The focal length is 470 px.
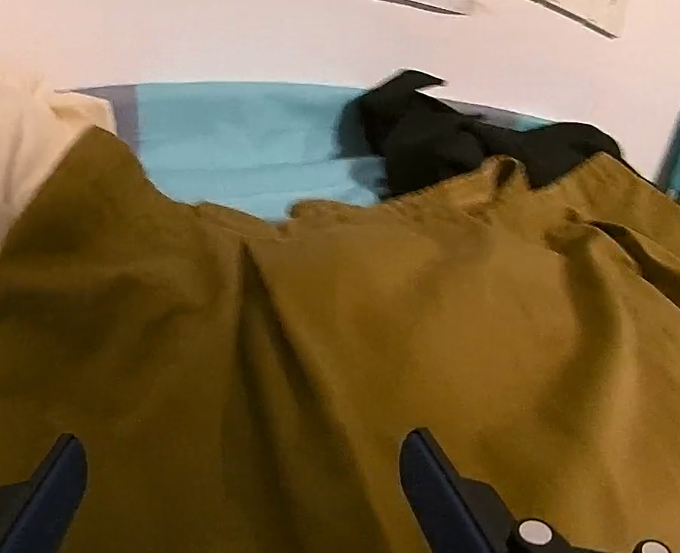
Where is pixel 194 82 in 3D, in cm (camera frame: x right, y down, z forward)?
(-11.3, -16.3, 35.4)

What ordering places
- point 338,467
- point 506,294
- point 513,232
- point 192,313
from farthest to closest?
point 513,232 > point 506,294 > point 192,313 > point 338,467

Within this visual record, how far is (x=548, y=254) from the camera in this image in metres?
0.27

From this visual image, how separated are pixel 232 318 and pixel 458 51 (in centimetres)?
39.9

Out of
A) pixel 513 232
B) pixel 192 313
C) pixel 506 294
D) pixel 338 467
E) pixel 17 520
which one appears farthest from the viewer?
pixel 513 232

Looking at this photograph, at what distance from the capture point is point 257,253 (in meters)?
0.20

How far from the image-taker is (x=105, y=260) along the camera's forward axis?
6.86 inches

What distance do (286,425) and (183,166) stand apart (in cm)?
26.3

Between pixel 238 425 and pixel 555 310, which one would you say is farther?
pixel 555 310

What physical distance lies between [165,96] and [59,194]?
0.677 ft

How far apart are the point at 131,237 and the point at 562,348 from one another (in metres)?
0.20

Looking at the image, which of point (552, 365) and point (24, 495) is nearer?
point (24, 495)

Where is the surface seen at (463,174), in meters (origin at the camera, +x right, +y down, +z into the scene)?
(0.087, -0.070, 0.313)

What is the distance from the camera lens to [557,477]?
0.481ft

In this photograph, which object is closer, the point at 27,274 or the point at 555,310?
the point at 27,274

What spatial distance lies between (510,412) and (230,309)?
11.6 cm

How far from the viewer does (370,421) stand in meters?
0.15

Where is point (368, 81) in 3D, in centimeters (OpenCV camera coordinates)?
(3.4, -18.4, 42.2)

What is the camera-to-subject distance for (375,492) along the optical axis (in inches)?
5.13

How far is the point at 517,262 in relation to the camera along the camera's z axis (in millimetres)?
242

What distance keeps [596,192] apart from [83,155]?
1.219ft

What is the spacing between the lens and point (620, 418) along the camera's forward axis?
0.577 ft

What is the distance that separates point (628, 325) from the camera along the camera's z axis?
0.22m
